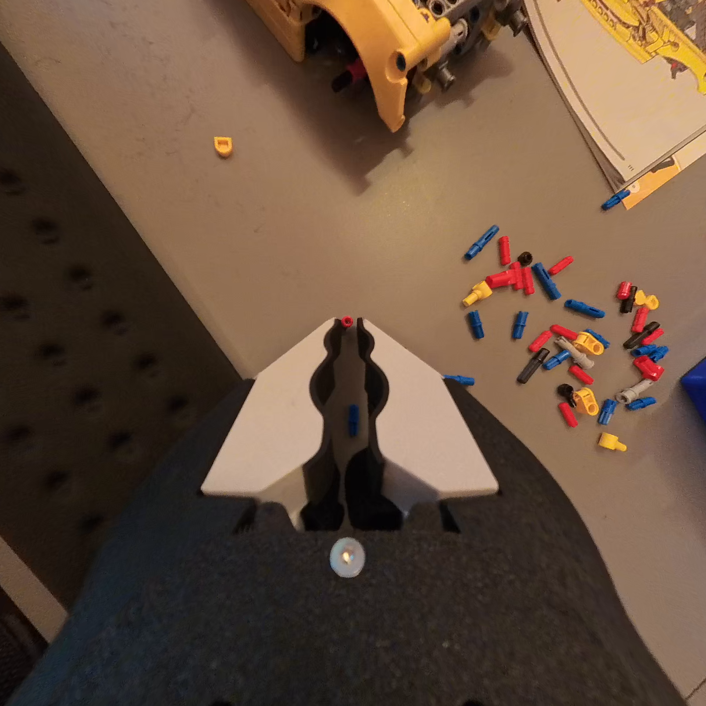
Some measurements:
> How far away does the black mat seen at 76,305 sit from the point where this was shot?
4.6 in.
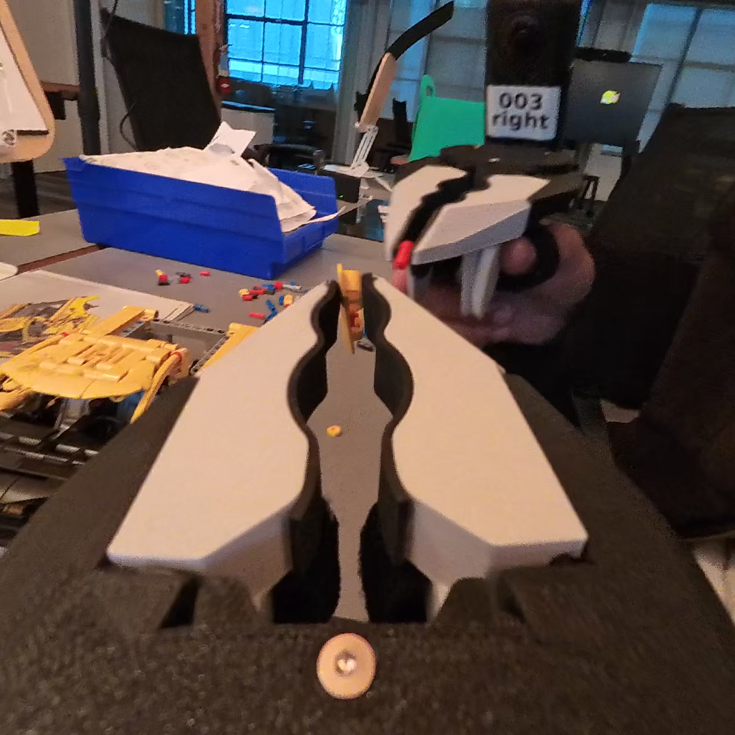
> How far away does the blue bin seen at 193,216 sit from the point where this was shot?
21.6 in.
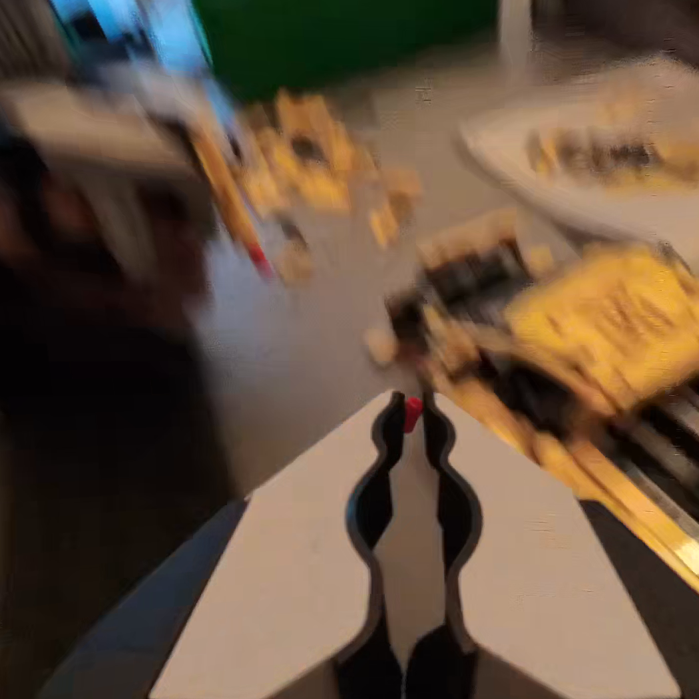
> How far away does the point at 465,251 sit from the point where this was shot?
12.2 in.
